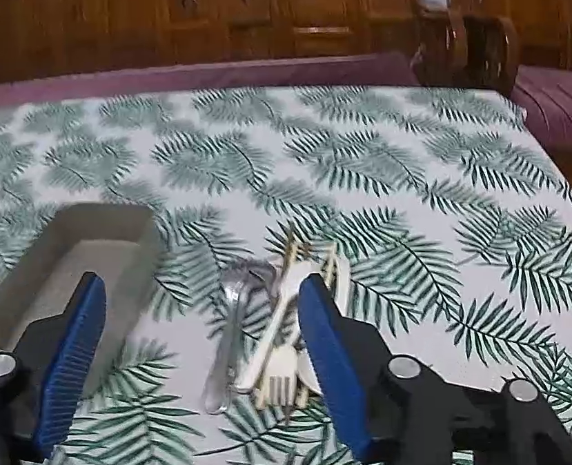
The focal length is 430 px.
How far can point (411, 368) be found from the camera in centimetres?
8.7

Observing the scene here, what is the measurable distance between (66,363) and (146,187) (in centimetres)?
50.0

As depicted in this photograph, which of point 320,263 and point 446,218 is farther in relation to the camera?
point 446,218

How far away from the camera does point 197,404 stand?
0.304 m

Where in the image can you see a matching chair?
(564, 38)

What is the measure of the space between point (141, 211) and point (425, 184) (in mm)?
348

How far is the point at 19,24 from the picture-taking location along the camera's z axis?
142.3cm

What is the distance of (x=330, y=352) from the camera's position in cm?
10.3

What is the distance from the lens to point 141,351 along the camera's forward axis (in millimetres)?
341

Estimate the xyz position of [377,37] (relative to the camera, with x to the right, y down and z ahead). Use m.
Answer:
(0.332, -0.636, 1.304)

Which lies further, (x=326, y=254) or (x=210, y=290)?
(x=326, y=254)

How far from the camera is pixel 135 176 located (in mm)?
579

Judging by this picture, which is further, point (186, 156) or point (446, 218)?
point (186, 156)

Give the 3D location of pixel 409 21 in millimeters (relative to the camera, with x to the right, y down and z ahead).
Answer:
(445, -682, 1267)

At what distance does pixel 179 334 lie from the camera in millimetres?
359

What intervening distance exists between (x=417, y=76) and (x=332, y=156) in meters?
0.746

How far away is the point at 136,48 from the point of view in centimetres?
142.0

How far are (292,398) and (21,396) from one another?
0.253m
